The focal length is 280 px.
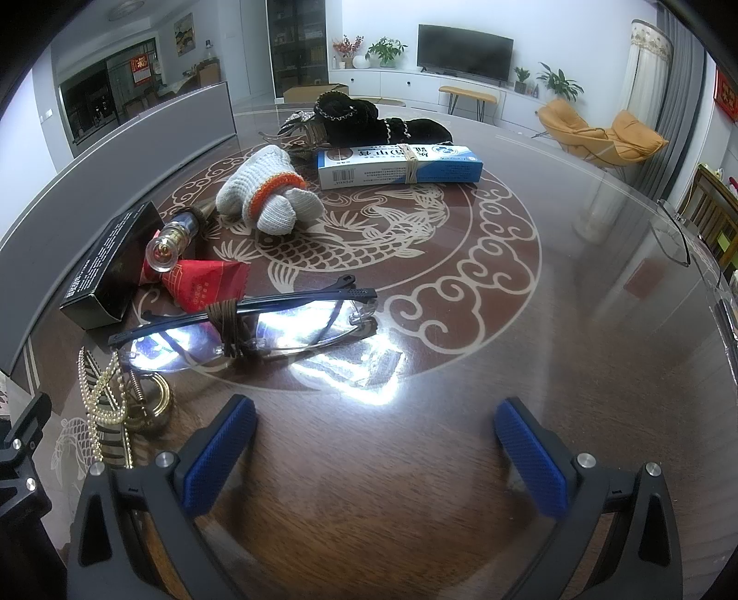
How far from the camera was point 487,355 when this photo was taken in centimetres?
13.4

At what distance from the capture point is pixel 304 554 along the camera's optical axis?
8.1 centimetres

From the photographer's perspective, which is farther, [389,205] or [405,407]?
[389,205]

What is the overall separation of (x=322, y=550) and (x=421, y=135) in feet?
1.051

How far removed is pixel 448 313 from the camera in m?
0.149

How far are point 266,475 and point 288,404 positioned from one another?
3.4cm

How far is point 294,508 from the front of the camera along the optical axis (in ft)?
0.304

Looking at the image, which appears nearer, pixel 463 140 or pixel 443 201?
pixel 443 201

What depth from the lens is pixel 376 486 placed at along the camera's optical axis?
10.0cm

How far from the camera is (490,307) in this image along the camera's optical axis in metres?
0.152

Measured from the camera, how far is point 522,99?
5.737 ft

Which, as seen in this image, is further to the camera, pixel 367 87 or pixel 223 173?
pixel 367 87

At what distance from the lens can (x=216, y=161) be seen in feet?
0.983

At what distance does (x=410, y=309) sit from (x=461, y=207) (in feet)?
0.383

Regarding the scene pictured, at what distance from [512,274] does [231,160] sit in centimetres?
34.9

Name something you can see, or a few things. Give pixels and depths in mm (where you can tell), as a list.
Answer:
- blue-white toothpaste box (399,164): 214 mm
- round dark wood table (577,323): 145 mm
- small glass bottle (173,240)
- red packet (203,286): 132 mm
- white knit glove (268,194): 164 mm

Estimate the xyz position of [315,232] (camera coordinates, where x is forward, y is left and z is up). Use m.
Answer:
(0.191, 0.041, 0.059)

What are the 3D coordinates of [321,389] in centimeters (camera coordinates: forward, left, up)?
(12.5, 2.4, -3.3)
